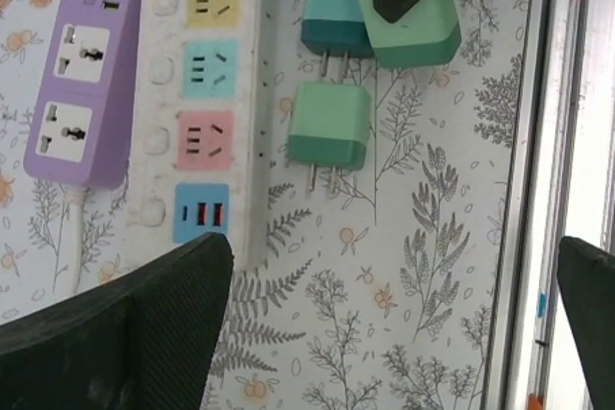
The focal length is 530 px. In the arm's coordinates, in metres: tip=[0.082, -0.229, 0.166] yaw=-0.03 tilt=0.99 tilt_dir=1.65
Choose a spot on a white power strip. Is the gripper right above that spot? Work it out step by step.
White power strip: pixel (211, 54)
Going straight down, the gripper lands at: (444, 242)
Error right in the image ~ -0.130 m
Error up in the image ~ 0.109 m
Image right, in the arm's axes = (cos(yaw), sin(yaw)) = (cos(-0.03), sin(-0.03)) = (1.000, -0.030)
Image up, in the arm's axes = (-sin(yaw), cos(yaw)) = (0.030, 1.000)
Move = error right * image right + error up * image up = -0.130 * (1.000, -0.030) + 0.109 * (0.030, 1.000) = (-0.127, 0.113) m
New position = tip + move = (0.082, -0.229) + (-0.127, 0.113) = (-0.045, -0.116) m
Length of the move = sqrt((-0.127)**2 + 0.113**2) = 0.170 m
Lined up (within 0.02 m)? 0.170 >= 0.02, so no
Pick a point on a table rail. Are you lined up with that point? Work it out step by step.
Table rail: pixel (610, 192)
Going straight down, the gripper lands at: (444, 242)
Error right in the image ~ 0.091 m
Error up in the image ~ 0.028 m
Image right, in the arm's axes = (cos(yaw), sin(yaw)) = (cos(-0.03), sin(-0.03)) = (1.000, -0.030)
Image up, in the arm's axes = (-sin(yaw), cos(yaw)) = (0.030, 1.000)
Move = error right * image right + error up * image up = 0.091 * (1.000, -0.030) + 0.028 * (0.030, 1.000) = (0.092, 0.025) m
New position = tip + move = (0.082, -0.229) + (0.092, 0.025) = (0.174, -0.204) m
Length of the move = sqrt(0.092**2 + 0.025**2) = 0.095 m
Lined up (within 0.02 m)? 0.095 >= 0.02, so no
